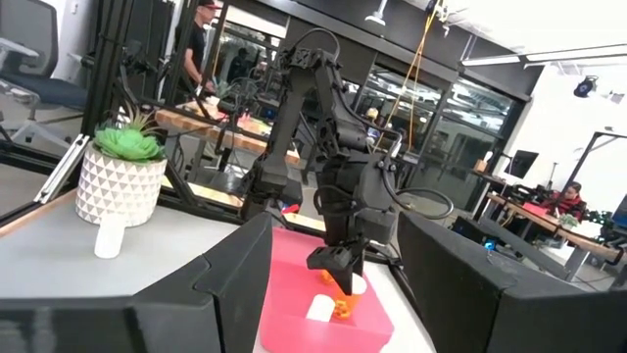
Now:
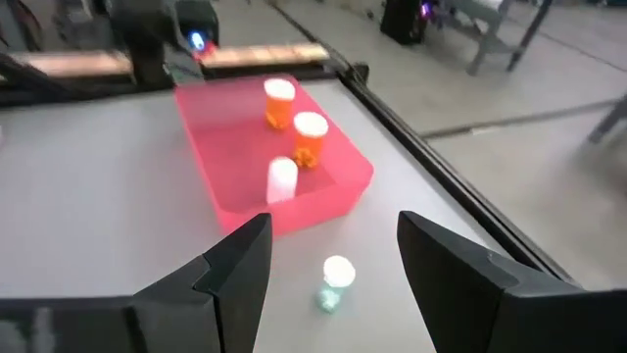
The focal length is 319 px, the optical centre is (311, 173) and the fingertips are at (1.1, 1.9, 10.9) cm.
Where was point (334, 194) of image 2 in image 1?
[357, 334]
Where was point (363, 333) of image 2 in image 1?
out of view
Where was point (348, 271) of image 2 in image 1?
out of view
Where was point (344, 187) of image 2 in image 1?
[368, 332]
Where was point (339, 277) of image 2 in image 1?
out of view
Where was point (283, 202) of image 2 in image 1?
[317, 321]
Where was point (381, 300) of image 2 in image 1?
out of view
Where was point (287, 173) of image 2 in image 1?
[326, 305]
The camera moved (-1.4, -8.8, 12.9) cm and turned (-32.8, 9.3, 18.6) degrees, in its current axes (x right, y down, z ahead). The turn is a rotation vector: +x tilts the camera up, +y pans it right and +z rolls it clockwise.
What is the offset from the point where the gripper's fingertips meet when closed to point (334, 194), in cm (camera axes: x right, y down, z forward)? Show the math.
In image 1: (357, 334)
Lens distortion: small
Without the rotation = (357, 334) rotated by (32.8, -9.3, -18.6) degrees = (318, 129)
Parallax in y = 129 − 194 = -65 px
Pixels from centre = 129 − 173 = -44 px
Depth = (focal length × move down − pixels from centre × move ahead) ÷ parallax = (319 × (-8.8) − (-44) × 12.9) ÷ (-65) = (-2807.2 − (-567.6)) ÷ (-65) = -2239.6 ÷ (-65) = 34.5 cm
Right of the camera = (x − centre x) × depth ÷ focal length = (334 − 311) × 34.5 ÷ 319 = 2.5 cm
Down from the camera = (y − centre y) × depth ÷ focal length = (194 − 173) × 34.5 ÷ 319 = 2.3 cm
From the fingertips = (right, down, depth) − fingertips = (2.5, 2.3, 34.5) − (1.1, 1.9, 10.9) = (1.4, 0.4, 23.6) cm
Between the fingers? no
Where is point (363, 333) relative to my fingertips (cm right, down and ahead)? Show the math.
In image 1: out of view, so can't triangulate
Depth ≈ 29.5 cm
Right of the camera = (x − centre x) × depth ÷ focal length = (363 − 311) × 29.5 ÷ 319 = 4.8 cm
Down from the camera = (y − centre y) × depth ÷ focal length = (333 − 173) × 29.5 ÷ 319 = 14.8 cm
From the fingertips = (right, down, depth) − fingertips = (4.8, 14.8, 29.5) − (1.1, 1.9, 10.9) = (3.7, 12.9, 18.6) cm
Between the fingers? no
